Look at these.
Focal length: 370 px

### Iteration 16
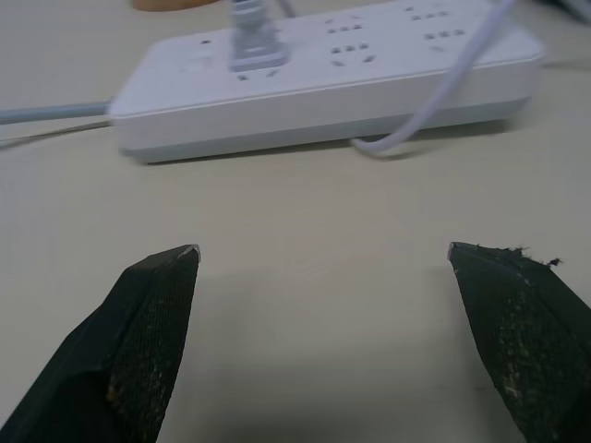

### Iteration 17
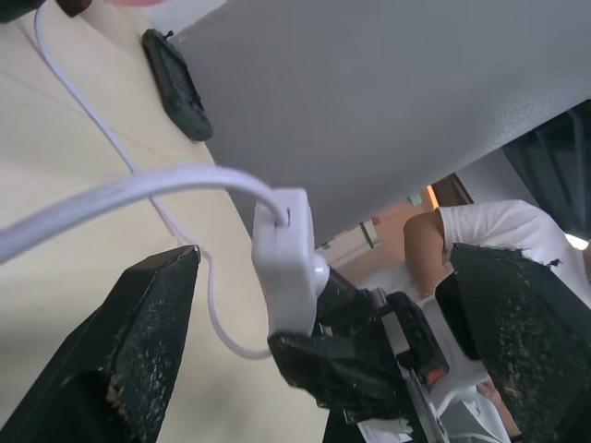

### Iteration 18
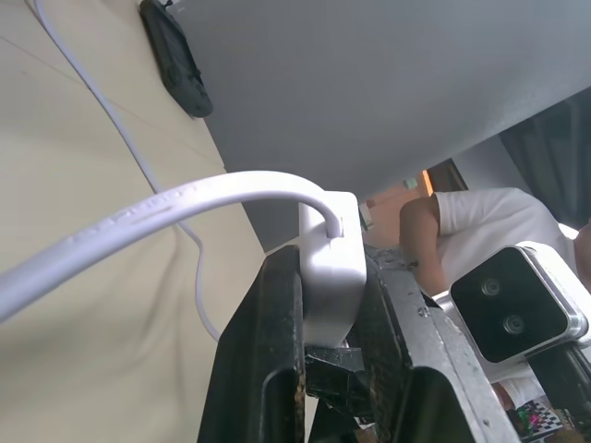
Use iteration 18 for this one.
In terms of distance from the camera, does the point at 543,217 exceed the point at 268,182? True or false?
True

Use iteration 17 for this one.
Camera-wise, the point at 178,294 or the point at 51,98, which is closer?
The point at 178,294

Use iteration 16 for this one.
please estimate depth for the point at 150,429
2.7 inches

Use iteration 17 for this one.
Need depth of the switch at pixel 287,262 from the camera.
3.6 inches

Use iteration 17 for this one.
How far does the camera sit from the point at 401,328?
6.7 inches

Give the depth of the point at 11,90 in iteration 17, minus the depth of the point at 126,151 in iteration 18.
-3.1 inches

